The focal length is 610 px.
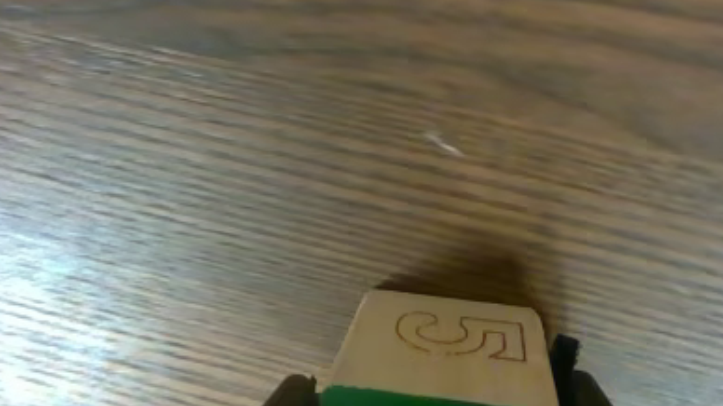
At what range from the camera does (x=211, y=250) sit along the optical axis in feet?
0.372

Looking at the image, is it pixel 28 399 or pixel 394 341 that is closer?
pixel 394 341

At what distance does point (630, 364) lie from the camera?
0.331 feet

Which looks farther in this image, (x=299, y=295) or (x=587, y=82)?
(x=299, y=295)

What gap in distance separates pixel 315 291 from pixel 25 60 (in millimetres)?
67

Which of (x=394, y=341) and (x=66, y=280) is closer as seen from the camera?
(x=394, y=341)

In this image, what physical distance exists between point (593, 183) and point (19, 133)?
0.104 metres

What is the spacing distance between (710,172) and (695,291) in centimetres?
2.0

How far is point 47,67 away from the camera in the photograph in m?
0.112

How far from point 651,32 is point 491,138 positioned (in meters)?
0.029

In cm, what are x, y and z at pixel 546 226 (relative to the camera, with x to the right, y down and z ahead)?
(3.1, 0.4, 9.8)

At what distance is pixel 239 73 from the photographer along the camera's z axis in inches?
4.09

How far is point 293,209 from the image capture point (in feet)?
0.353

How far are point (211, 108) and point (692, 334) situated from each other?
9.0 cm

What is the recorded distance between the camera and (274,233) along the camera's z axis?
0.360ft

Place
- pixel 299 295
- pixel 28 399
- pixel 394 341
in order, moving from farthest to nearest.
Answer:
pixel 28 399
pixel 299 295
pixel 394 341

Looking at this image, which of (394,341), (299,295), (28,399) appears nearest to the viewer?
(394,341)

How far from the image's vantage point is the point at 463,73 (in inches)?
3.76

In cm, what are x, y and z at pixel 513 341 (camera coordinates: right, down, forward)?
(2.3, 2.1, 8.9)

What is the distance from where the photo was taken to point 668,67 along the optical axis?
8.8cm

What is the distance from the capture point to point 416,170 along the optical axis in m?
0.101

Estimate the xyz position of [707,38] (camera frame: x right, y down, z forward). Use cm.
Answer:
(5.2, -2.5, 8.6)

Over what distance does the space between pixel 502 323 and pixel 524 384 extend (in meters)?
0.017
